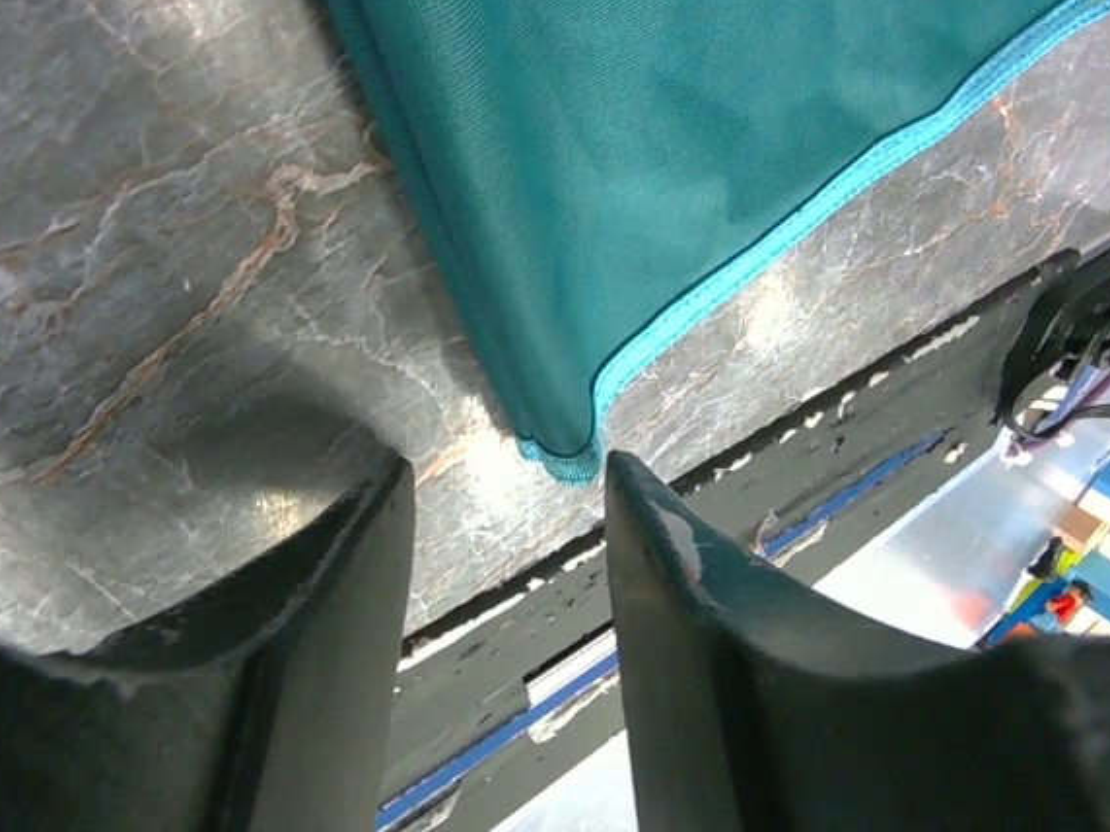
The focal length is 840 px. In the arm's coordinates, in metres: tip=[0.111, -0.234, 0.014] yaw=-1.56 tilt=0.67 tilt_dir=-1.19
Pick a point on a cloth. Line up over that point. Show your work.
Cloth: at (656, 69)
Going straight down, the gripper lands at: (464, 436)
Error right in the picture ≈ 0.036 m
Error up in the picture ≈ 0.063 m
Picture right, in the arm's axes = (cos(yaw), sin(yaw)) = (cos(-1.56), sin(-1.56)) = (0.011, -1.000)
Picture up, in the arm's axes = (-sin(yaw), cos(yaw)) = (1.000, 0.011)
Move = error right × picture right + error up × picture up = 0.036 × (0.011, -1.000) + 0.063 × (1.000, 0.011) = (0.063, -0.035) m
Target = tip + move = (0.111, -0.234) + (0.063, -0.035) = (0.174, -0.269) m
Length of the move = √(0.063² + (-0.035)²) = 0.072 m
Lined up before the move (within 0.02 m)? 0.072 ≥ 0.02, so no
